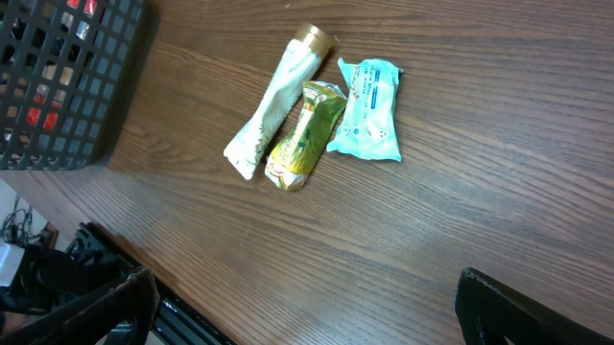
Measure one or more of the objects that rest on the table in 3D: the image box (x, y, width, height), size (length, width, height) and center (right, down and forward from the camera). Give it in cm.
light blue snack packet: [326, 58, 77, 104], [11.9, 7.7, 3.7], [7.2, -7.4, 37.2] cm
green yellow snack packet: [265, 81, 82, 110], [13.7, 4.6, 5.5], [0.2, -4.5, 39.0] cm
white tube: [224, 24, 109, 155], [20.7, 5.6, 6.0], [-3.2, -9.2, 40.9] cm

